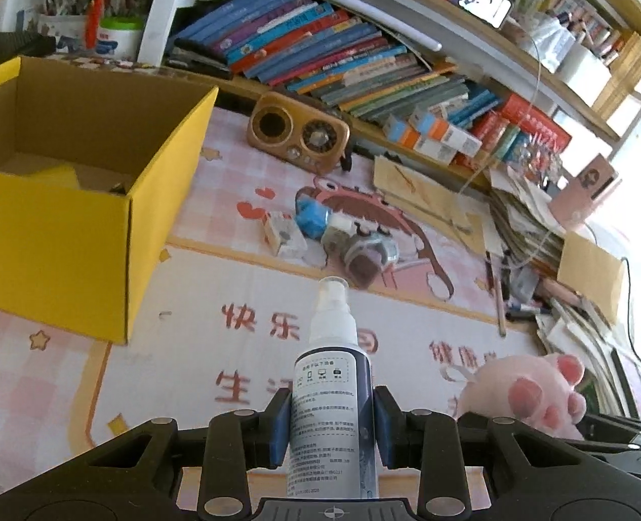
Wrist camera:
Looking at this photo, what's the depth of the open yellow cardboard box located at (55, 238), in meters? 0.166
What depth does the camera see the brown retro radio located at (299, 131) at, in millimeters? 494
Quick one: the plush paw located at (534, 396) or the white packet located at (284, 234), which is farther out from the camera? white packet
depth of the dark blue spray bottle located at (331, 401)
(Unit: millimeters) 122
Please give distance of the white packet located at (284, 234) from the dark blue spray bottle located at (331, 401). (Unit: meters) 0.258
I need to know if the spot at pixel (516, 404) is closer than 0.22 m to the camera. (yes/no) Yes.
